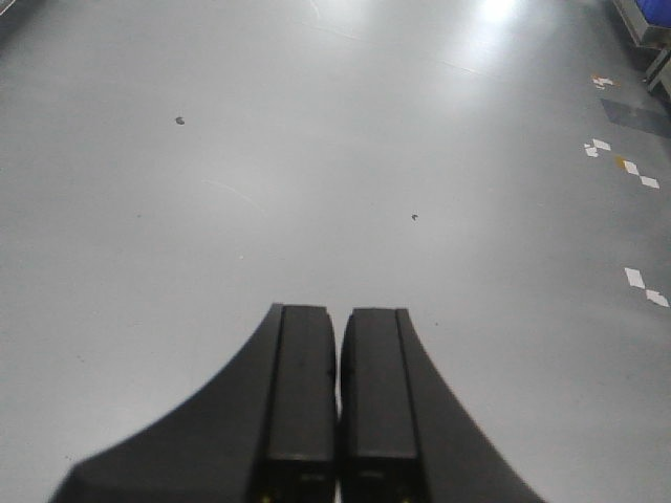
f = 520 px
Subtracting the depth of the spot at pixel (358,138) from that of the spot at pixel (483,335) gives -0.42 metres.
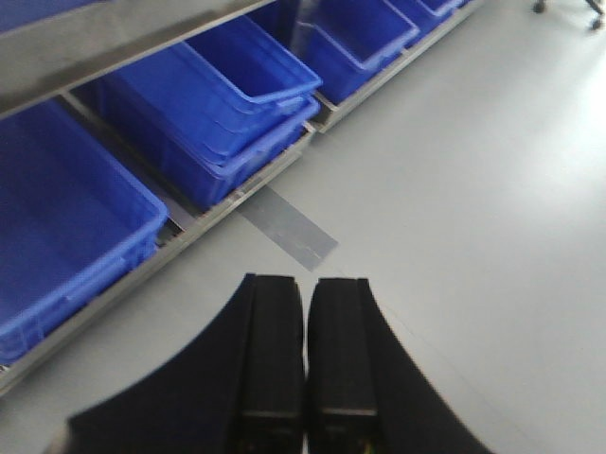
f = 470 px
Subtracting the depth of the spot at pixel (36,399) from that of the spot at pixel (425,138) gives 0.85 metres.
